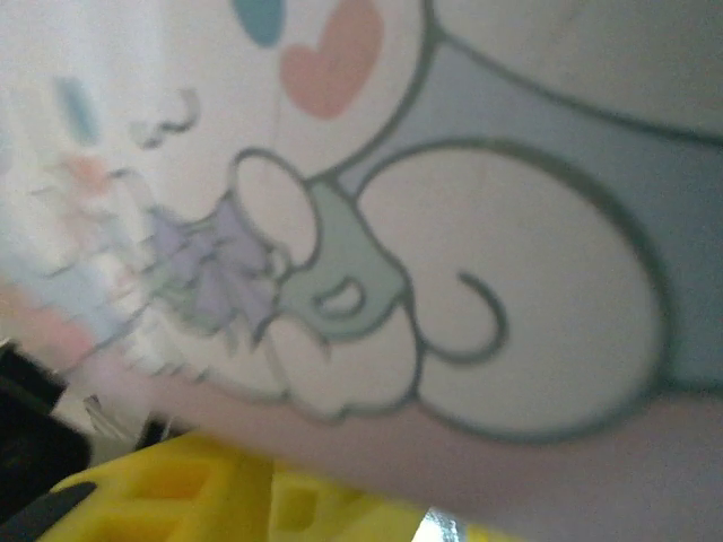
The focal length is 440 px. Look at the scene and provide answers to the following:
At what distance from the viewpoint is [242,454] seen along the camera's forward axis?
0.236ft

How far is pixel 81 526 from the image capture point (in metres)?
0.06

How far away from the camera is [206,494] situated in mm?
61

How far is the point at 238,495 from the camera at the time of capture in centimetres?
6.7

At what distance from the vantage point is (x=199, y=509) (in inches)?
2.28

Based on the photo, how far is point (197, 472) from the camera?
2.71 inches

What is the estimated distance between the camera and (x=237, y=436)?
0.239ft

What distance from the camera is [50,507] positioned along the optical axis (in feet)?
0.19

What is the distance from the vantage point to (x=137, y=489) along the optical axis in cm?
6.5
